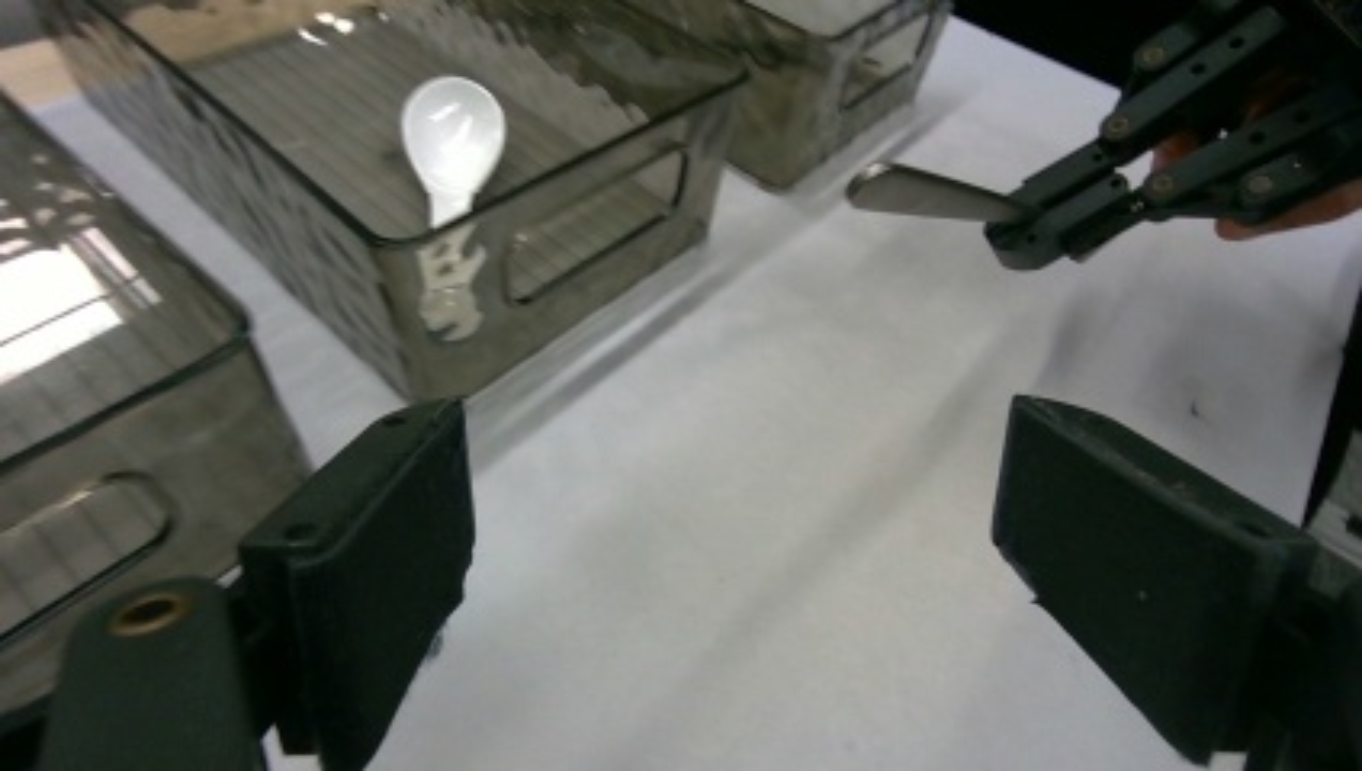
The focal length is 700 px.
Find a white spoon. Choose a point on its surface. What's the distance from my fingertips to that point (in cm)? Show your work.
Where the fingertips would meet: pixel (744, 425), depth ≈ 11.2 cm
White spoon: pixel (451, 110), depth ≈ 30.0 cm
Ahead = object depth - fingertip depth = 30.0 - 11.2 = 18.8 cm
Right of the fingertips ≈ -10.9 cm
Down from the fingertips ≈ -12.5 cm
Straight-line distance = √(ahead² + right² + down²) = √(18.8² + (-10.9)² + (-12.5)²) = 25.1 cm
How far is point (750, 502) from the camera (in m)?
0.227
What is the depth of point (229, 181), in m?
0.231
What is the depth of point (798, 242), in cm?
31.4
